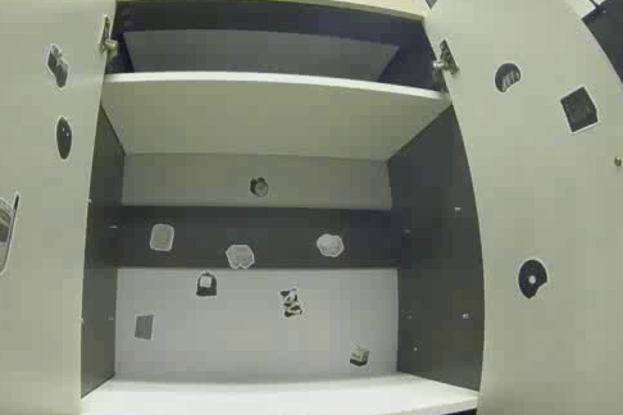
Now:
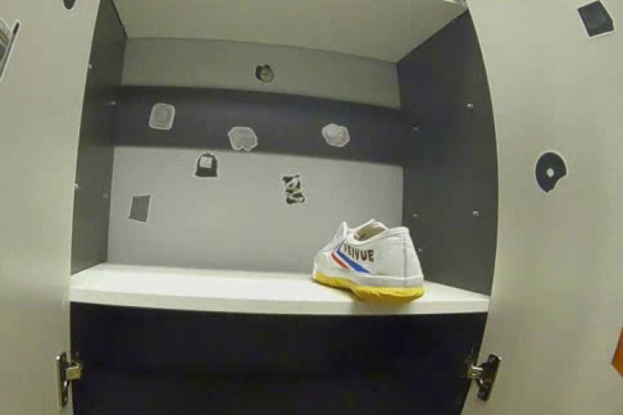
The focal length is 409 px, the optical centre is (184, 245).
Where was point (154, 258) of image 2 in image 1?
[159, 373]
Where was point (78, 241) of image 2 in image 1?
[87, 367]
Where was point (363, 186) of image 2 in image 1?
[358, 293]
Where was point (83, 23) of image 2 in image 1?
[81, 164]
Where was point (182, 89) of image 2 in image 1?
[180, 207]
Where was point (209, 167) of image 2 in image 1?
[209, 286]
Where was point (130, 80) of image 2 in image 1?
[129, 199]
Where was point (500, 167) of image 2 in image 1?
[486, 272]
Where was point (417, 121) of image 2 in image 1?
[408, 223]
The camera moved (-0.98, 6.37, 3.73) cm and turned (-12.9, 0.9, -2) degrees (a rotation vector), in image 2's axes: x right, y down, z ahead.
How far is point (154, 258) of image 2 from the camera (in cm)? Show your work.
In image 1: (159, 373)
Lens distortion: too large to triangulate
Estimated depth ≈ 69.4 cm
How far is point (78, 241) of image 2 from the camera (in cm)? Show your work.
In image 1: (87, 367)
Lens distortion: too large to triangulate
Estimated depth ≈ 50.4 cm
